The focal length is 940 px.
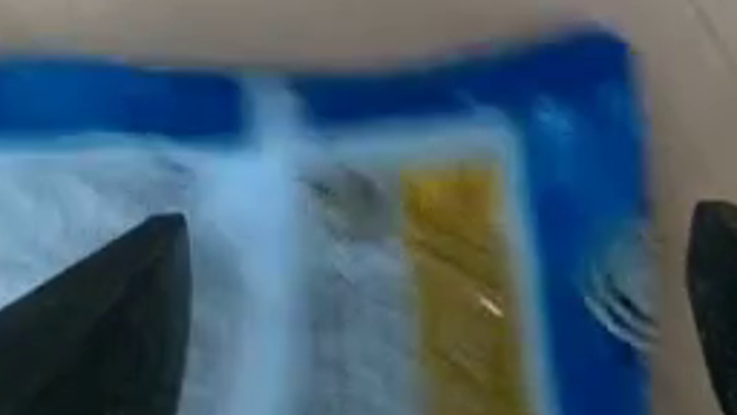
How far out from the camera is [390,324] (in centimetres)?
12.3

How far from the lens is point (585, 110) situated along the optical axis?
116 millimetres

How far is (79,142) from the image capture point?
0.388 feet

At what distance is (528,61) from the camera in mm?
116

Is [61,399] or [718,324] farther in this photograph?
[718,324]

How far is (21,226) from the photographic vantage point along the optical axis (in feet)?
0.395

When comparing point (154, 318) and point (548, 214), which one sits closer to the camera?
point (154, 318)

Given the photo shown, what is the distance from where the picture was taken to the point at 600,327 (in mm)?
123

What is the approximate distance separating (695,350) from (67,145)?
0.087m

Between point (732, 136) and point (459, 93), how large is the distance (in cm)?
3.6

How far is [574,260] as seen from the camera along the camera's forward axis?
0.396 ft

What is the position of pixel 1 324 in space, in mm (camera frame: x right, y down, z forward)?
(-30, 9, 77)

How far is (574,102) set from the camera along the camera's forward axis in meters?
0.116

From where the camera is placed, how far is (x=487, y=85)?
0.117 metres

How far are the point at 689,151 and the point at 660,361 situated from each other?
2.9 cm

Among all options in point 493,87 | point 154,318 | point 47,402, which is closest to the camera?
point 47,402

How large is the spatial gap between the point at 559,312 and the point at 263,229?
39 millimetres

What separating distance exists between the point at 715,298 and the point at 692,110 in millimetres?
28

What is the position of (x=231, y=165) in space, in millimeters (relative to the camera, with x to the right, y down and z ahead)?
(-17, -5, 118)

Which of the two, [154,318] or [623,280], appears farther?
[623,280]

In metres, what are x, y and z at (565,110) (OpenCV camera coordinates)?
(0.025, -0.012, 0.116)

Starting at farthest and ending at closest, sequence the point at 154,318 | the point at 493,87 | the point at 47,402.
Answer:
the point at 493,87 > the point at 154,318 > the point at 47,402
